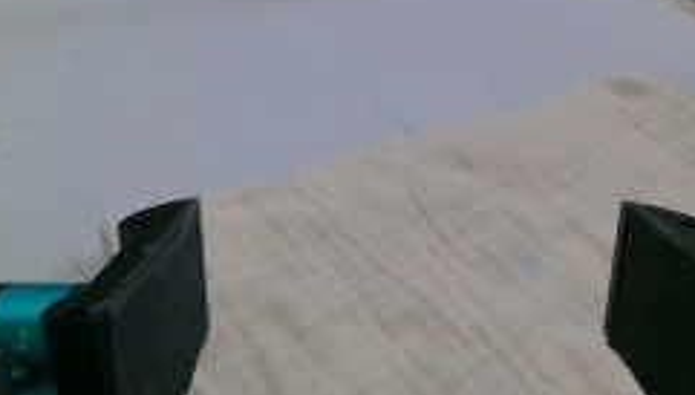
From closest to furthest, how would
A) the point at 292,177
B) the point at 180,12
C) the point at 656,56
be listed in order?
the point at 292,177, the point at 180,12, the point at 656,56

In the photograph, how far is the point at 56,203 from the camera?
0.198m

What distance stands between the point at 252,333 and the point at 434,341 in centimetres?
5.6

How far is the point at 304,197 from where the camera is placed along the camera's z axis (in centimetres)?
22.5

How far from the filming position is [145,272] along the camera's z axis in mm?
78

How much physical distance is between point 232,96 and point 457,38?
0.487 ft

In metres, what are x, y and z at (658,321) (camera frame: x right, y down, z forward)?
(0.045, 0.018, 0.090)

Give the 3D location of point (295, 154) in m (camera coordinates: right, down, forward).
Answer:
(-0.020, -0.017, 0.243)

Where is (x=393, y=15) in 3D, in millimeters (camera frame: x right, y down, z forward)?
(26, -101, 352)

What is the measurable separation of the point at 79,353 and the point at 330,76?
9.34 inches

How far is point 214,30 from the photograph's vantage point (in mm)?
298

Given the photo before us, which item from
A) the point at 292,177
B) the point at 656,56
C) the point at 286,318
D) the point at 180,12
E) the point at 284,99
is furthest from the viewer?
the point at 656,56

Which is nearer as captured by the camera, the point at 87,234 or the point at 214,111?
the point at 87,234

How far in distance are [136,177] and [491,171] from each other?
5.57 inches

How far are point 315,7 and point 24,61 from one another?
151 millimetres

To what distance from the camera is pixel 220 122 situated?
0.247 metres

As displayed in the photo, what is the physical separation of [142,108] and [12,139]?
0.048 m

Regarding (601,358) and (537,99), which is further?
(537,99)

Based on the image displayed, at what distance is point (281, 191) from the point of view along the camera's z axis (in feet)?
0.737

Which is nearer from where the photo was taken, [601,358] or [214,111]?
[601,358]

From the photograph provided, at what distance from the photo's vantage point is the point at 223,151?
0.768 feet

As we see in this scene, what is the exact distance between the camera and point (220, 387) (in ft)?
0.539

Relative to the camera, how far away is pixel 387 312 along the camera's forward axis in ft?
0.642
